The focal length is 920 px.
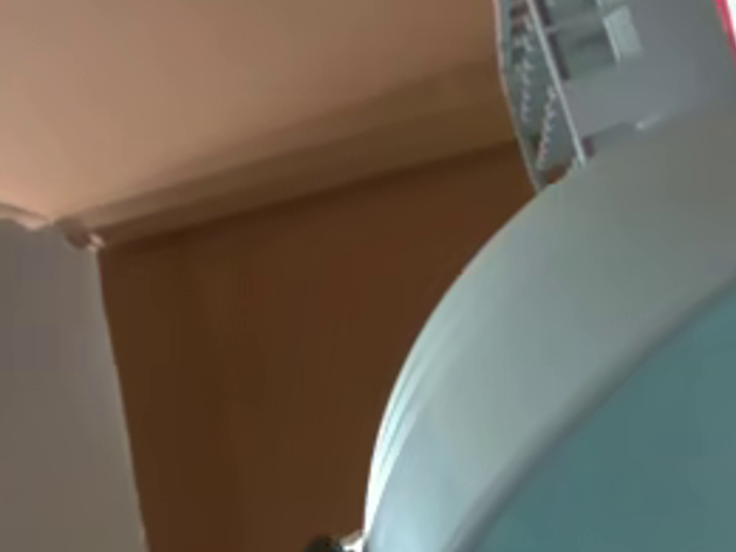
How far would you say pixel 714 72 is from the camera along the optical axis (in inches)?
19.03

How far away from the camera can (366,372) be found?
1160 mm

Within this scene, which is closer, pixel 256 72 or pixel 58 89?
pixel 58 89

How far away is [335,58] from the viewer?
951mm

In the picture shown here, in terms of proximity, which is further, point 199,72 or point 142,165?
point 142,165

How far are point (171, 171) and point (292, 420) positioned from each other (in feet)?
1.134

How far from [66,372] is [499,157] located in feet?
6.854

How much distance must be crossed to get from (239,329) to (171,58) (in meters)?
0.437

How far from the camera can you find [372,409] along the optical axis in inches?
45.27

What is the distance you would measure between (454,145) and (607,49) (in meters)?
0.664

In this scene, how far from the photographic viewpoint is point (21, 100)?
860mm

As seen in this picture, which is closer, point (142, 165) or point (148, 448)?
point (142, 165)

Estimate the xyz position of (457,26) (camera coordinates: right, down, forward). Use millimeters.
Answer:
(93, -261, 951)

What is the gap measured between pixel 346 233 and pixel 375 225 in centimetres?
3.9

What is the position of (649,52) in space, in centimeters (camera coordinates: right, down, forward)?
(15.2, -12.1, 49.2)

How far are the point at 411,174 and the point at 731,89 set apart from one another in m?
0.732

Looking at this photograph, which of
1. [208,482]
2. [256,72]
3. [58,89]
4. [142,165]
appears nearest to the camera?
[58,89]

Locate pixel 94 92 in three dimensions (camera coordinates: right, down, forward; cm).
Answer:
(-26.5, -17.9, 88.5)

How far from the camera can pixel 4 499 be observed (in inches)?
111.04

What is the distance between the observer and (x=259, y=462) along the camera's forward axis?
1.158 m

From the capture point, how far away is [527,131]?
0.910 metres

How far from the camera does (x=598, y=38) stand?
1.636 ft

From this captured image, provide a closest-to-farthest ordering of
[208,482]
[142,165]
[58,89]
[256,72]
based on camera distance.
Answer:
[58,89]
[256,72]
[142,165]
[208,482]
